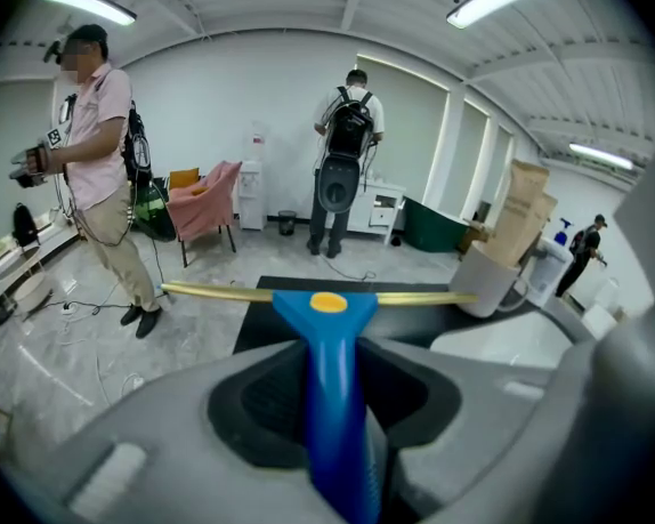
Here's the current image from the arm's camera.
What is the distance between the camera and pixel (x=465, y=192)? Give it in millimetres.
2475 millimetres.

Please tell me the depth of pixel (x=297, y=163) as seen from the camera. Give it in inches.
77.8 inches.

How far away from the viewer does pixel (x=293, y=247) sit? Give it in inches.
71.4 inches.

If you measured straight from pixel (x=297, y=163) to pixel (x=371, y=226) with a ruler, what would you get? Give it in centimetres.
123.1 centimetres.

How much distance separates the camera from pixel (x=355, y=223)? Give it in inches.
79.3 inches.

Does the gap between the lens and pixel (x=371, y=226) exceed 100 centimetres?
Yes.

